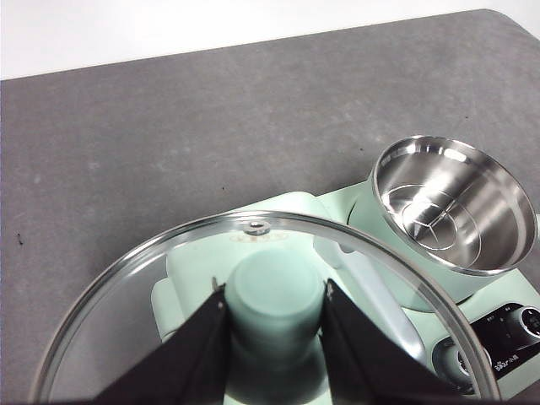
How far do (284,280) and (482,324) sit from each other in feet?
1.149

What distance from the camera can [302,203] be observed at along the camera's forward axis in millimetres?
400

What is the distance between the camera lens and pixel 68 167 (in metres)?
0.483

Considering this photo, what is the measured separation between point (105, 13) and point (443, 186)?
0.511m

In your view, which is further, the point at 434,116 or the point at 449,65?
the point at 449,65

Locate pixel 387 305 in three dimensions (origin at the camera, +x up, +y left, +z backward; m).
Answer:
(-0.080, -0.086, -0.299)

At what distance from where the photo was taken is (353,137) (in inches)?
23.24

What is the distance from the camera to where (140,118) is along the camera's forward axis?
1.806ft

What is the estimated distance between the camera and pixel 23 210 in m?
0.439

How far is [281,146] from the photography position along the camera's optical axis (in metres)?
0.556

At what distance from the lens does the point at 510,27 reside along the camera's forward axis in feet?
2.822

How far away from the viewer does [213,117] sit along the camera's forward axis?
22.52 inches

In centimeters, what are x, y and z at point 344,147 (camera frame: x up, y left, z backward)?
(8.4, -10.2, -57.4)

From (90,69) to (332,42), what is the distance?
424 millimetres

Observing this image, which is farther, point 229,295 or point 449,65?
point 449,65

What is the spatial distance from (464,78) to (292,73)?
0.332 m

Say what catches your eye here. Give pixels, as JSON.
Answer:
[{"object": "glass lid", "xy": [170, 288]}]
